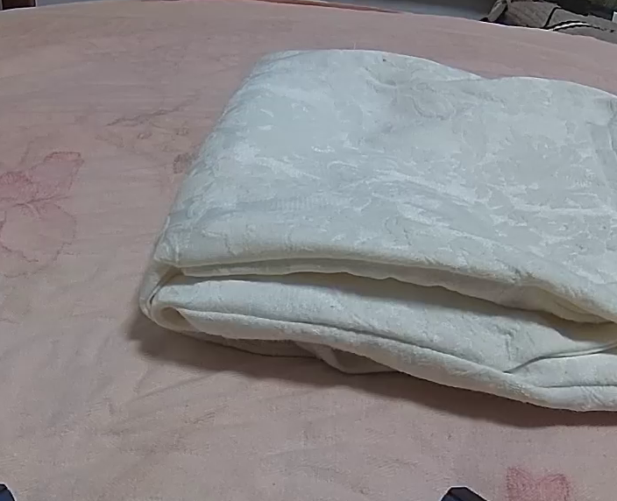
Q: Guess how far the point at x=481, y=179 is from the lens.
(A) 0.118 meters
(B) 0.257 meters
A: (B)
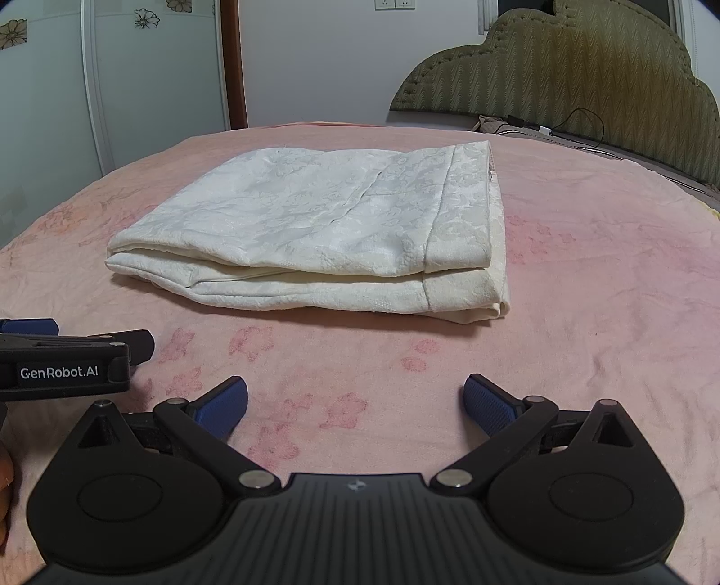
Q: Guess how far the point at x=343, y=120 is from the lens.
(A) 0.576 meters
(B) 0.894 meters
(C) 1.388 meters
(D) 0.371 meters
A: (C)
